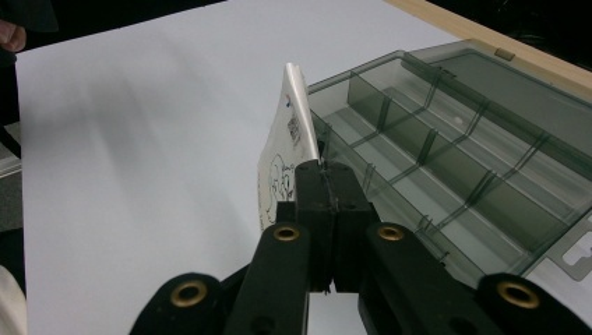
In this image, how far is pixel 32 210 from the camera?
0.23 meters

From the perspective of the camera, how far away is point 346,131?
0.28 meters

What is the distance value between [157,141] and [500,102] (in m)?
0.33

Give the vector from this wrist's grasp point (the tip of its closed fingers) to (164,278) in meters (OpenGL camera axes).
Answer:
(-0.095, -0.067, -0.086)

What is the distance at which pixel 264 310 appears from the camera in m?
0.05

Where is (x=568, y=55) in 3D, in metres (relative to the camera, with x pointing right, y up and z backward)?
(1.371, 0.561, -1.513)

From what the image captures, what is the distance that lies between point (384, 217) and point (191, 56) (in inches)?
11.92

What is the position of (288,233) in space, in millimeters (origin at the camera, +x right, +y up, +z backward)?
(-2, -16, -73)

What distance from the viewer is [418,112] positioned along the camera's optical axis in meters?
0.30

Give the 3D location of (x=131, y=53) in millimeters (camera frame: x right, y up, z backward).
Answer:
(-207, 143, -382)

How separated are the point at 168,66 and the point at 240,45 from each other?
94 millimetres

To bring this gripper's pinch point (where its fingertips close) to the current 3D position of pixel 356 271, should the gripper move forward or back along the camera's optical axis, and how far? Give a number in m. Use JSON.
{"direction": "back", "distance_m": 0.033}

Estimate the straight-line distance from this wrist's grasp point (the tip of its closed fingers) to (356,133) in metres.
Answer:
0.18

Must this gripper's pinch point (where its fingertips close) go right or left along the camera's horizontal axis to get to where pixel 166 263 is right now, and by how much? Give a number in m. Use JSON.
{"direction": "left", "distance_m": 0.096}

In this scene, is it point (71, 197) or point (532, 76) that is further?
point (532, 76)

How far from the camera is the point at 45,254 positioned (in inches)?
8.29

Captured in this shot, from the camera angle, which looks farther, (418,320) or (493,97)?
(493,97)

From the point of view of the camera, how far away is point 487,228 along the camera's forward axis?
21.4cm

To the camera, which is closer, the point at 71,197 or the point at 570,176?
the point at 570,176

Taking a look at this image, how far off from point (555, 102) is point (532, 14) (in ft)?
6.10

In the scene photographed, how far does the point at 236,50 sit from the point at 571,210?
1.199 feet

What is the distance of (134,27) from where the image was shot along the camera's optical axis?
1.400ft

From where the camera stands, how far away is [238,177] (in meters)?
0.25

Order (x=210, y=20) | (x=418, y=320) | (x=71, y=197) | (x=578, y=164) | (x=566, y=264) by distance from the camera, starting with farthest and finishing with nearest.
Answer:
(x=210, y=20) > (x=71, y=197) > (x=578, y=164) > (x=566, y=264) > (x=418, y=320)

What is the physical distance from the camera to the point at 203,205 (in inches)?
9.21

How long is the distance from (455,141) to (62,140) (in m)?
0.36

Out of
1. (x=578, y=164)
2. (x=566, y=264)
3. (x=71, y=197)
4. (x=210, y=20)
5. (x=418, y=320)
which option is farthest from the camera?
(x=210, y=20)
